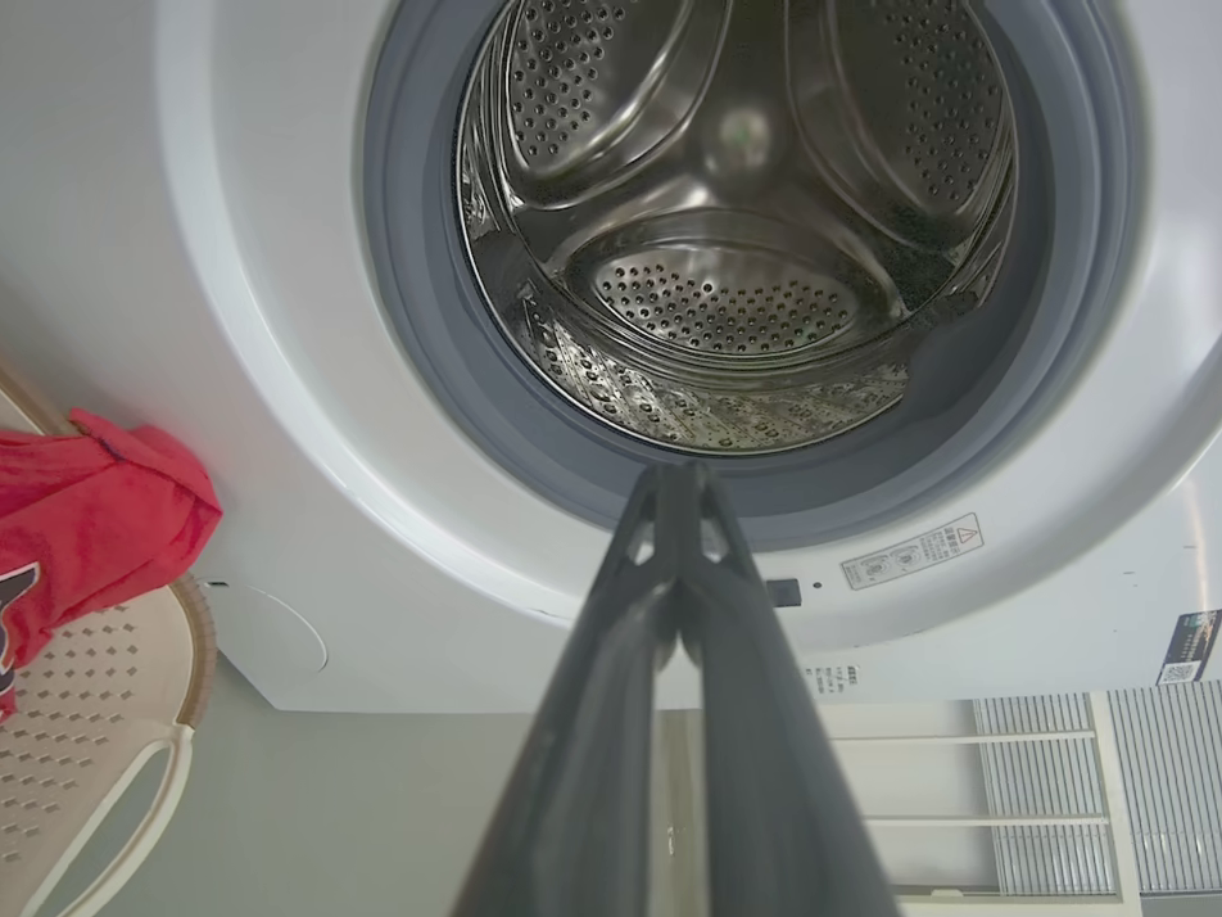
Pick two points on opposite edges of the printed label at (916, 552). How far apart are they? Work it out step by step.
Actual size ≈ 8.3 cm
Edge pixels: (847, 579), (979, 529)
Size in the image = √((979 - 847)² + (579 - 529)²) = 141 px
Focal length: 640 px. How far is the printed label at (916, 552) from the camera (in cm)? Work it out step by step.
Distance = focal length · actual size / size in the image = 640 · 8.3 / 141 = 37.7 cm
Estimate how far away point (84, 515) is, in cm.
32.4
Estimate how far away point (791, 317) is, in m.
0.72
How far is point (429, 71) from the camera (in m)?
0.27
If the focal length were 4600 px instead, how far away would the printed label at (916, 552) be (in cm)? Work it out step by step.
Distance = focal length · actual size / size in the image = 4600 · 8.3 / 141 = 270.8 cm
